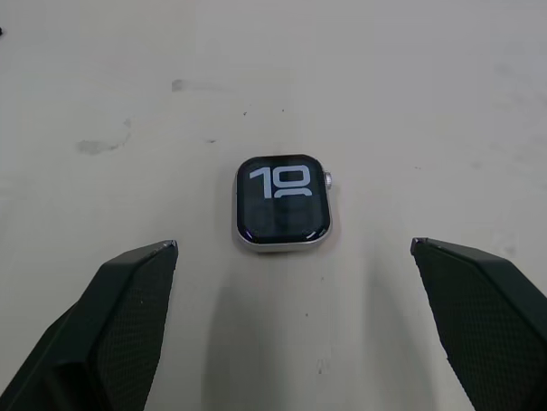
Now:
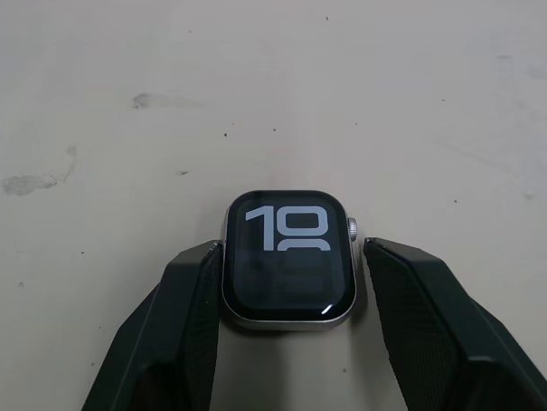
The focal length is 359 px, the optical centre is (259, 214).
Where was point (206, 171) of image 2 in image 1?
[228, 140]
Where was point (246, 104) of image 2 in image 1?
[261, 89]
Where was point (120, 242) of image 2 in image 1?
[164, 188]
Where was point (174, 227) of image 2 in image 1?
[203, 179]
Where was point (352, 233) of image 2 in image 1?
[327, 183]
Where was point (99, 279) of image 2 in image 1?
[149, 213]
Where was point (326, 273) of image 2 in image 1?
[309, 209]
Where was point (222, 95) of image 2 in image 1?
[242, 81]
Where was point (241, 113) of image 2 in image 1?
[257, 96]
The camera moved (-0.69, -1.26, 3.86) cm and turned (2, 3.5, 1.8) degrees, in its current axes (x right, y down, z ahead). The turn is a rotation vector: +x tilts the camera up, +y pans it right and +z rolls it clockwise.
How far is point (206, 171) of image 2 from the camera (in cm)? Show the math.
In image 1: (228, 140)
Lens distortion: small
Without the rotation = (228, 140) rotated by (-2, -3.5, -1.8) degrees = (204, 154)
Disparity in y = 154 - 171 = -17 px
Pixels from centre = 154 - 214 = -60 px
Depth = (focal length * move down - pixels from centre * move ahead) / disparity = (359 * (-1.26) - (-60) * 3.86) / (-17) = (-452.34 - (-231.6)) / (-17) = -220.74 / (-17) = 13.0 cm
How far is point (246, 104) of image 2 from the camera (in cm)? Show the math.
In image 1: (261, 89)
Lens distortion: small
Without the rotation = (261, 89) rotated by (-2, -3.5, -1.8) degrees = (235, 103)
Disparity in x = 235 - 246 = -11 px
Pixels from centre = 235 - 259 = -24 px
Depth = (focal length * move right - pixels from centre * move ahead) / disparity = (359 * (-0.69) - (-24) * 3.86) / (-11) = (-247.71 - (-92.64)) / (-11) = -155.07 / (-11) = 14.1 cm
